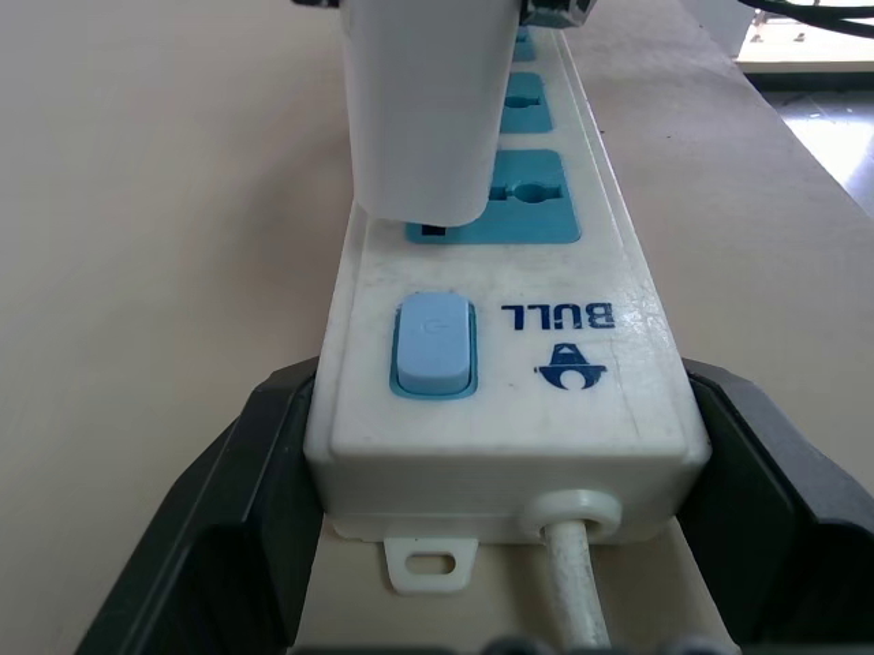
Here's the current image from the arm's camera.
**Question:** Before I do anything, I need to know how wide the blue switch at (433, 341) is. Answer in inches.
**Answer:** approx. 0.5 in

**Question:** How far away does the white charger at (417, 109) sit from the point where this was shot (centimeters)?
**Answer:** approx. 7.6 cm

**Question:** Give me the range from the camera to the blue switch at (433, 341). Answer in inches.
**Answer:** approx. 3.2 in

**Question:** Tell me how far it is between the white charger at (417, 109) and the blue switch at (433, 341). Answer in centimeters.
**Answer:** approx. 3.4 cm

